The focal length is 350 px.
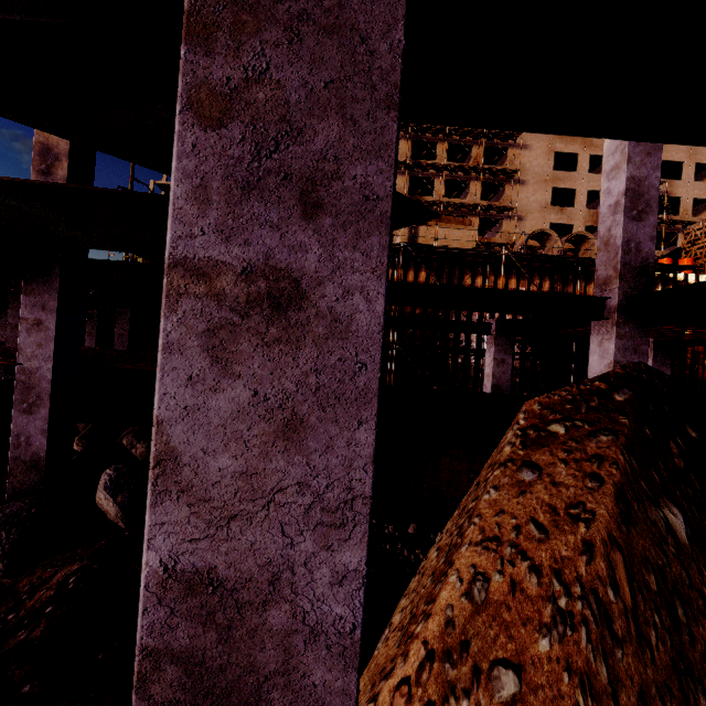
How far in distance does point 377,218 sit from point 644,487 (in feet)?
8.88

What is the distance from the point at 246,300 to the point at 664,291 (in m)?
6.74

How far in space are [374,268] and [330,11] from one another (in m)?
0.71

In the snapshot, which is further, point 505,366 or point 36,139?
point 505,366

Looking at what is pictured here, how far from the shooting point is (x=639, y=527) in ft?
7.25

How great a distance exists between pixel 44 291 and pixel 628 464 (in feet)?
26.4

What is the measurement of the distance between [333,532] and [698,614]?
2.59m

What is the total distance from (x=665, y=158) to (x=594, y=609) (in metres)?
55.9

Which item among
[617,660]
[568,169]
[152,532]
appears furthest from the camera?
[568,169]

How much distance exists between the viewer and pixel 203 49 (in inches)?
37.6

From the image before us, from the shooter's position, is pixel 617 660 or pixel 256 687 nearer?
pixel 256 687

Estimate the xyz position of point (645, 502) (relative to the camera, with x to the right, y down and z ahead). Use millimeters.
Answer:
(1928, 984, 2324)

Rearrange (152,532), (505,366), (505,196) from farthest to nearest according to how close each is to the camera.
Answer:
(505,196) > (505,366) > (152,532)

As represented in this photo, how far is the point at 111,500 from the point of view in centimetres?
596

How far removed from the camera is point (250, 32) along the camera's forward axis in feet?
3.14

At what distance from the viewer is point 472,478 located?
9.02m

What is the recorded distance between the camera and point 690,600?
82.7 inches

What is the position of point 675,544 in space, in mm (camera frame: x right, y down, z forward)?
(2048, 1215, 2240)

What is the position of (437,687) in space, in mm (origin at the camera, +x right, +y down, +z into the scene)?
(468, 1855, 1956)

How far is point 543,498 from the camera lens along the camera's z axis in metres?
2.40

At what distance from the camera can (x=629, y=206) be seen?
602cm

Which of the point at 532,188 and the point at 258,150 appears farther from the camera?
the point at 532,188

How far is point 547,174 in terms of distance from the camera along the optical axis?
39.6 m
